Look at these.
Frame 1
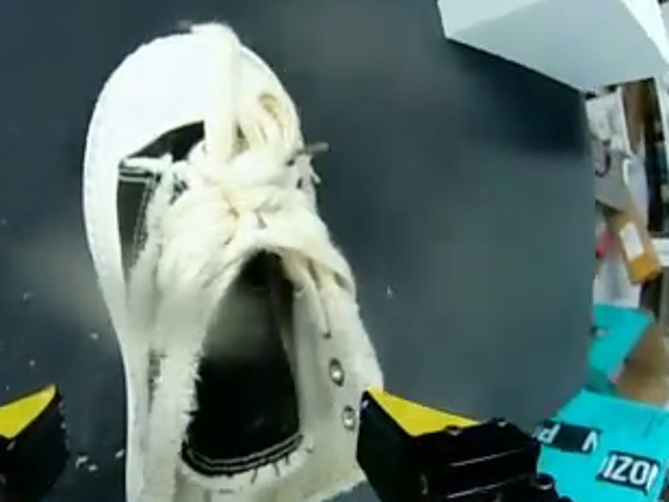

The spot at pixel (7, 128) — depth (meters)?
That's 0.152 m.
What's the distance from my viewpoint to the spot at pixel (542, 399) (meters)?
It's about 0.443 m away.
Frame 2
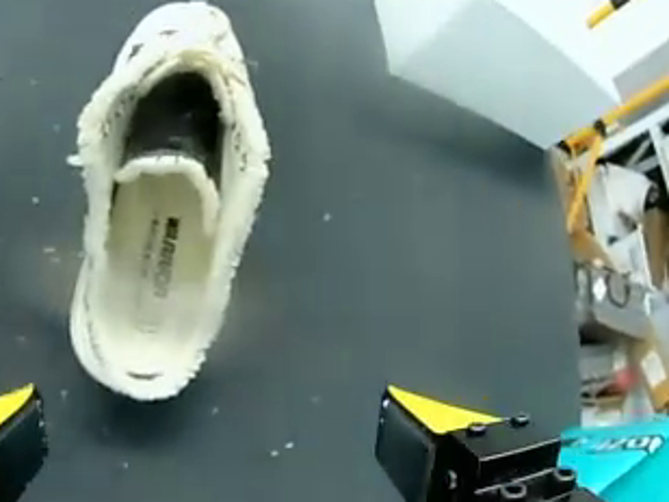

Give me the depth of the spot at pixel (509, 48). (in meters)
I'd estimate 0.406 m.
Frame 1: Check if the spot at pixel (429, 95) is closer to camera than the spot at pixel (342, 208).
Nope
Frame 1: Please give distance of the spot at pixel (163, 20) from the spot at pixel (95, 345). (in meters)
0.160 m or so.
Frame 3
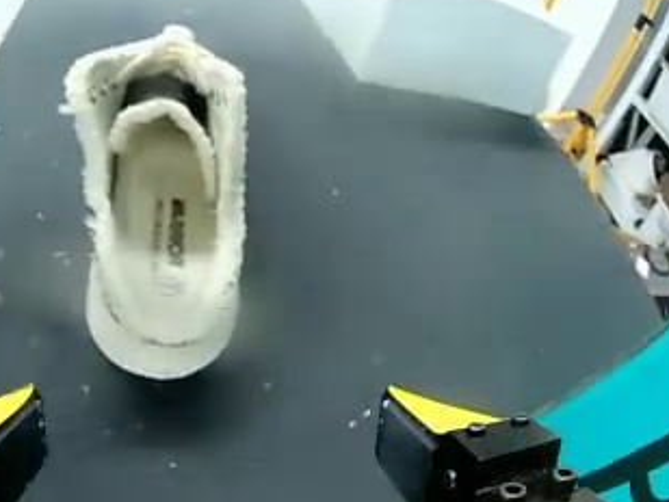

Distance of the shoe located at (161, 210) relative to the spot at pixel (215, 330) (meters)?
It's about 0.086 m.
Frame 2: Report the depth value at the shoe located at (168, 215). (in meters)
About 0.257 m.
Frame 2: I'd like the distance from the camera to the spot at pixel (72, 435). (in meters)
It's 0.211 m away.
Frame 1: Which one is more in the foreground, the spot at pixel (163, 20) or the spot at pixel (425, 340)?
The spot at pixel (163, 20) is nearer the lens.
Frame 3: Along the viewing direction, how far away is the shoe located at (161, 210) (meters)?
The camera is 0.248 m from the shoe located at (161, 210).
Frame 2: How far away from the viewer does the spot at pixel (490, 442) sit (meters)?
Depth: 0.077 m.
